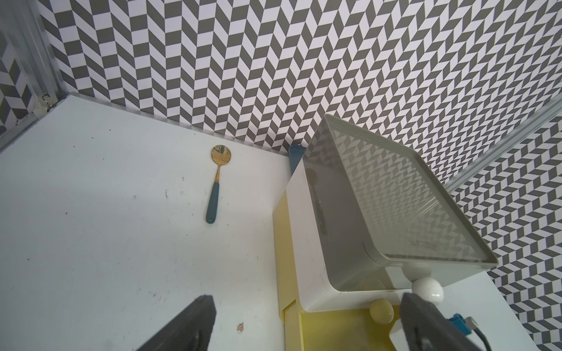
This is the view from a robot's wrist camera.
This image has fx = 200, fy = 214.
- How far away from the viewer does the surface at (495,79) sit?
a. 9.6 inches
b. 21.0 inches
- b.
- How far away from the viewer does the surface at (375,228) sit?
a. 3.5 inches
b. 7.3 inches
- b.
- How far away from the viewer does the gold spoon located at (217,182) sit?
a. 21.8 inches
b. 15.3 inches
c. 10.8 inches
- b.
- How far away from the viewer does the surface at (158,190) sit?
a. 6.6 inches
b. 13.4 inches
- b.
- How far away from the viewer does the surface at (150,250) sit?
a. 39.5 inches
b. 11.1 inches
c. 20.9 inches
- b.
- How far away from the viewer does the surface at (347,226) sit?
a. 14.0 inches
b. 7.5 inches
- b.
